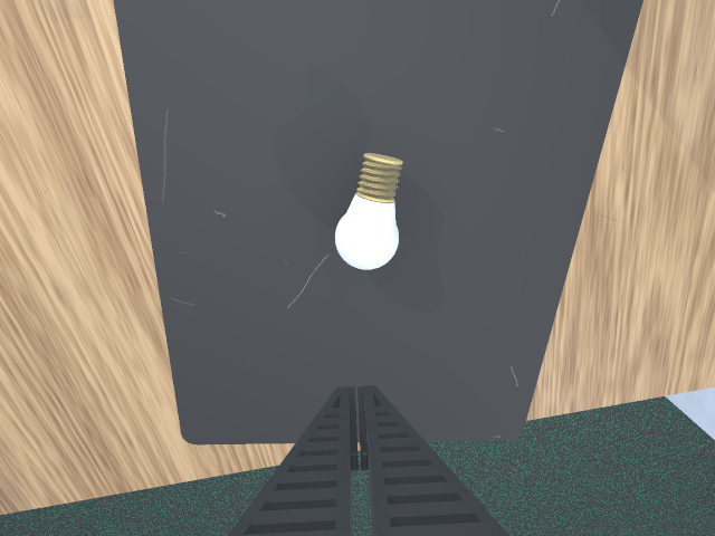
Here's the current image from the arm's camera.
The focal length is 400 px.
Tell me the distance from the viewpoint to pixel (684, 144).
A. 11.8 cm
B. 18.3 cm
C. 28.4 cm
Answer: B. 18.3 cm
Tell me the distance from the viewpoint to pixel (568, 334).
A. 73.9 cm
B. 12.0 cm
C. 22.0 cm
D. 40.3 cm
Answer: C. 22.0 cm
Tell me the distance from the viewpoint to the bulb seen at (371, 216).
A. 26.2 cm
B. 16.1 cm
Answer: B. 16.1 cm
